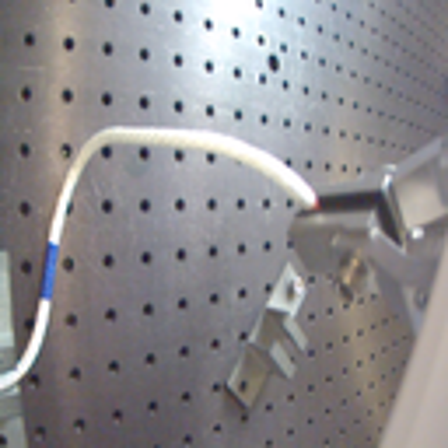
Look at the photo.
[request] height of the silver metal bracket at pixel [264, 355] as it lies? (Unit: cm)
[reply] 2.9
